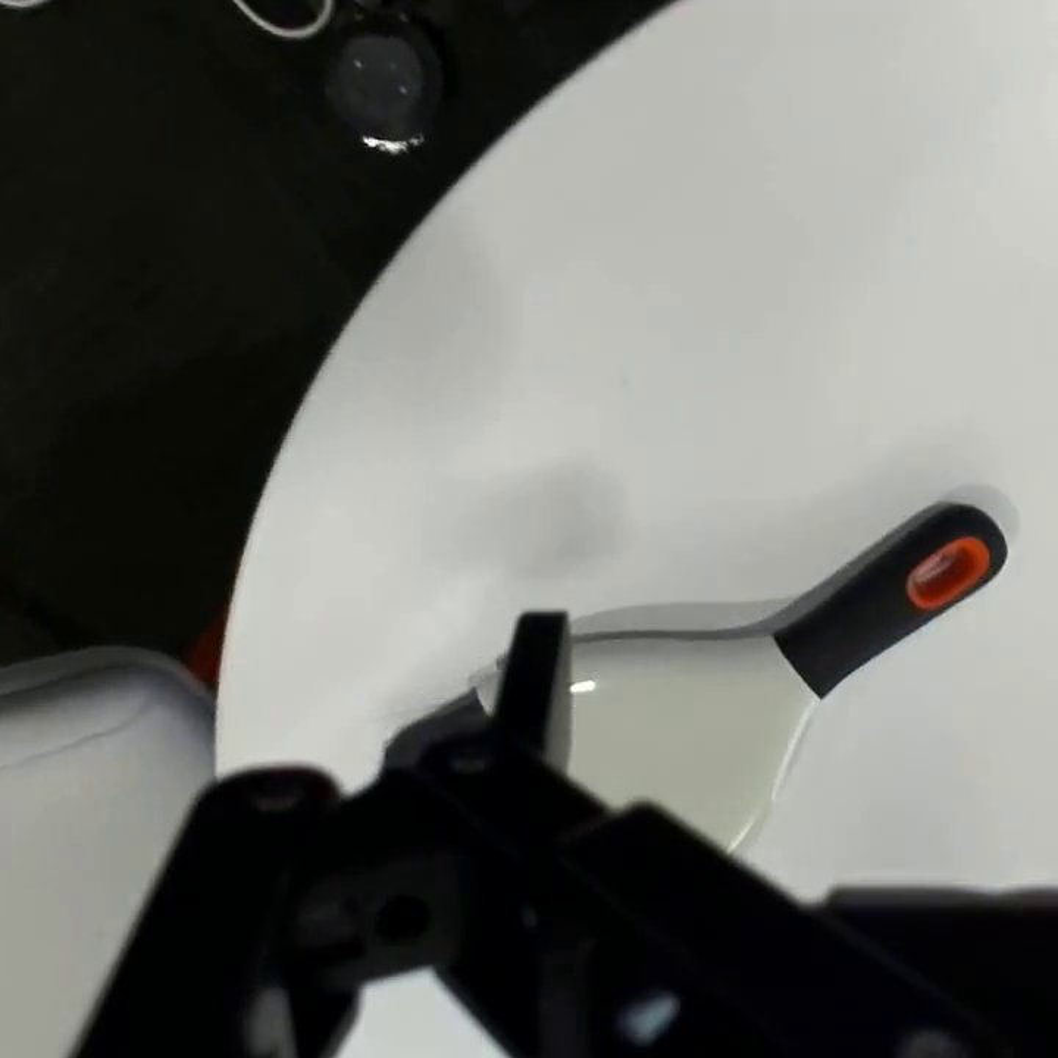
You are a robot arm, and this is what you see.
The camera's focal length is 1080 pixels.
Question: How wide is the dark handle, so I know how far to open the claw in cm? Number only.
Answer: 3.7

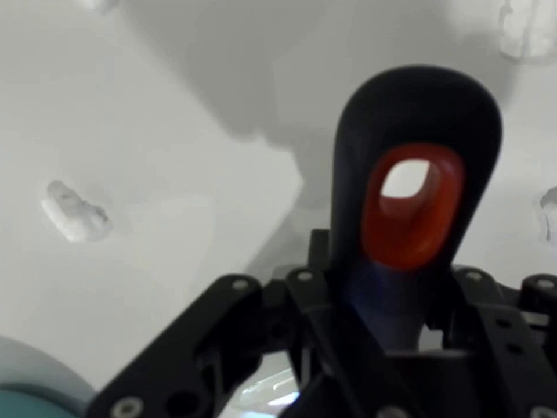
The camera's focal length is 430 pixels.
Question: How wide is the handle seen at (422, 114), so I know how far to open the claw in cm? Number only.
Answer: 3.7

